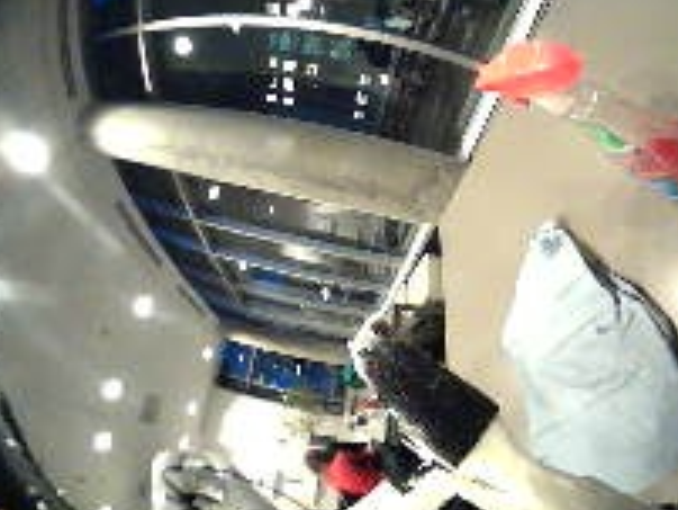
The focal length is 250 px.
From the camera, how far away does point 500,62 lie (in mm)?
116

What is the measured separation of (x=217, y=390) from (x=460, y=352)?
7.42 metres

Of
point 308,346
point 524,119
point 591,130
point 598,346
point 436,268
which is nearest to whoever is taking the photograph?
point 591,130

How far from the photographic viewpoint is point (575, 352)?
0.795 feet

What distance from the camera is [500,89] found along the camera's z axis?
13.1 cm

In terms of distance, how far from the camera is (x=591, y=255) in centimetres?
26.2

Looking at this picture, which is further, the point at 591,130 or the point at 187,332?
the point at 187,332

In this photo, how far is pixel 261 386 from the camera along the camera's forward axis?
650.5cm

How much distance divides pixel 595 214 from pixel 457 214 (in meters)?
0.64

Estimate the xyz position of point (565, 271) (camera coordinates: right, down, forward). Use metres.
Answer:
(0.321, 0.036, 0.279)

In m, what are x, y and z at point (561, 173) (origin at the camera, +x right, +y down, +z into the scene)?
(0.406, -0.143, 0.340)

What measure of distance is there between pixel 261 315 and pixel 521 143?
6362 millimetres

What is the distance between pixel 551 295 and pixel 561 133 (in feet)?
1.07

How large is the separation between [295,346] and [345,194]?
554.7 centimetres

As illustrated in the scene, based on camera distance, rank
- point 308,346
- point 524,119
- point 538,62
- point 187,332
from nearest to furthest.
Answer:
point 538,62
point 524,119
point 187,332
point 308,346

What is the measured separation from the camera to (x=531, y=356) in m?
0.32

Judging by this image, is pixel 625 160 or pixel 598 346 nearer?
pixel 625 160

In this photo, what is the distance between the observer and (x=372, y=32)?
4.497 feet

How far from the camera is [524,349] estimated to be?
33.5 cm

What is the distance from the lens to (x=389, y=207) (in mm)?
1895

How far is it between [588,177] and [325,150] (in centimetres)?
164.8

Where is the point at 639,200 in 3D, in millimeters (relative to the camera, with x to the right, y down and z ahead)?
(378, -57, 176)

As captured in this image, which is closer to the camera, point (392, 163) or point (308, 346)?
point (392, 163)
